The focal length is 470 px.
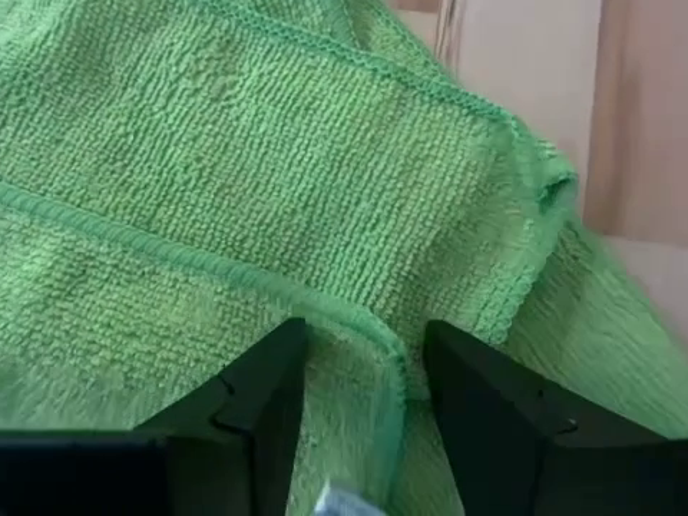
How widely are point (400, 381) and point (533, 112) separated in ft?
0.262

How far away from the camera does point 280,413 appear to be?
74 millimetres

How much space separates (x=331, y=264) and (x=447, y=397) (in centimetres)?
4.0

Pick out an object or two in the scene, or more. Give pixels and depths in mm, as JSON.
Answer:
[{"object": "folded hem", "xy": [357, 323], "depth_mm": 106}]

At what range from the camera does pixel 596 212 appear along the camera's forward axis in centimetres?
12.0

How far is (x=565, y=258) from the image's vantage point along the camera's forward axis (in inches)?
4.52

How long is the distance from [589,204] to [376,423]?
0.078 meters

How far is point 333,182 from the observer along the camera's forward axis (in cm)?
11.4

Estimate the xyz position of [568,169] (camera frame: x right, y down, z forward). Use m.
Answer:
(0.055, -0.022, 0.115)

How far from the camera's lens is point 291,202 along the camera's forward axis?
4.45 inches

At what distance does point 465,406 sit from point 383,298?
3.3 cm

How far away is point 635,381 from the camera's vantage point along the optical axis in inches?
4.29

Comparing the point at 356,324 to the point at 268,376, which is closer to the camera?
the point at 268,376

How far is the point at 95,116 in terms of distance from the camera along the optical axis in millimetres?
118

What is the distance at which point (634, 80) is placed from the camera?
127 mm

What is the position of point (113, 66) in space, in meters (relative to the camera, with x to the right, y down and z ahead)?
(-0.061, -0.050, 0.120)

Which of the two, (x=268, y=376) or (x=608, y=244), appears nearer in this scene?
(x=268, y=376)
